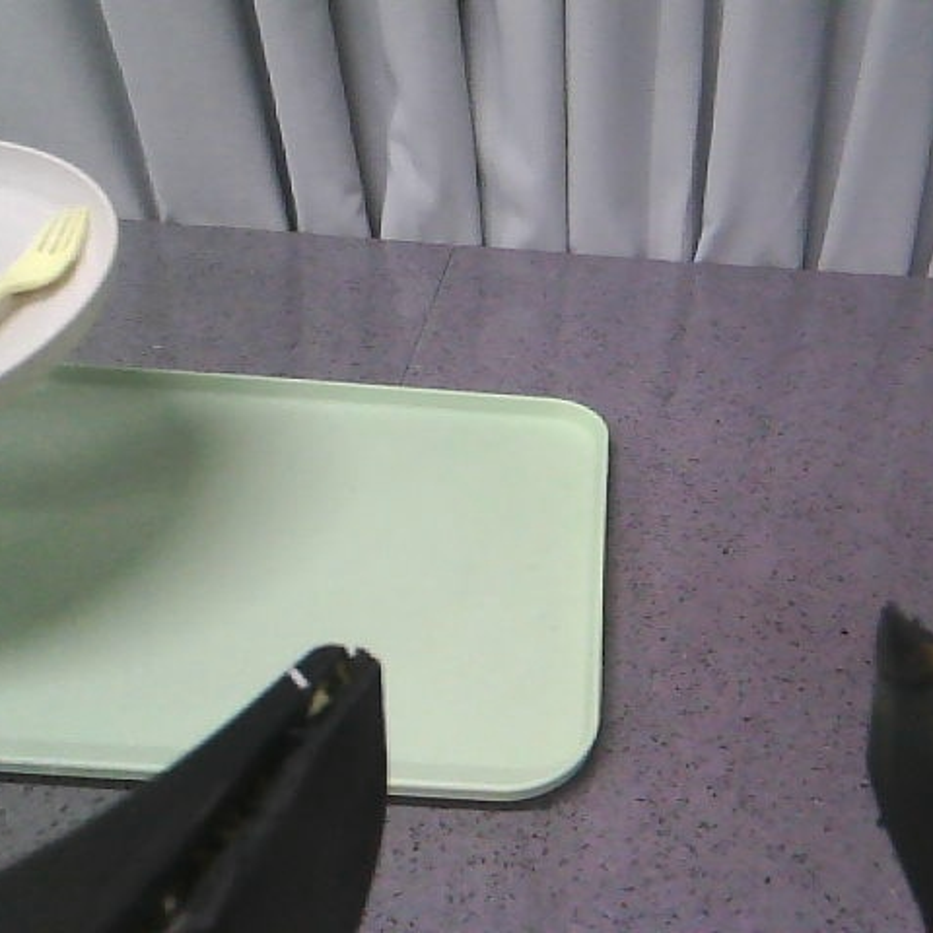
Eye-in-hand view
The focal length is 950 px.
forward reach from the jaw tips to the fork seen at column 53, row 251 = 30.6 cm
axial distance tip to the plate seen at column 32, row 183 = 35.3 cm
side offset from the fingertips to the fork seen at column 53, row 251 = left: 23.4 cm
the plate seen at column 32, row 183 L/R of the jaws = left
